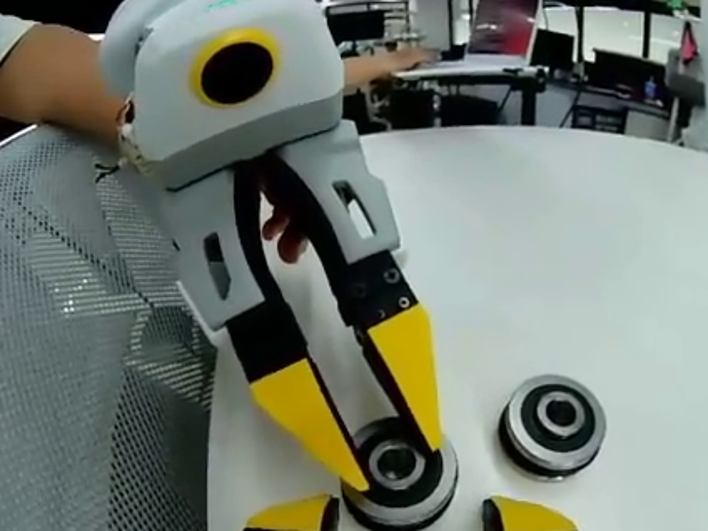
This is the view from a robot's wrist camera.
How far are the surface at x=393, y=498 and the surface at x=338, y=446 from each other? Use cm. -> The distance is about 2.7 cm.
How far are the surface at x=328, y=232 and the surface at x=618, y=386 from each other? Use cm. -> The distance is about 15.2 cm.
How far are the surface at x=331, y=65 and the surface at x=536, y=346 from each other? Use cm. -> The distance is about 15.8 cm.
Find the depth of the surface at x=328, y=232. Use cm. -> 12.6 cm.
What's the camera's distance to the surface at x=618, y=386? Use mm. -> About 129 mm.
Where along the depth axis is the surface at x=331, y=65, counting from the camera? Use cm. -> Its depth is about 10.8 cm.
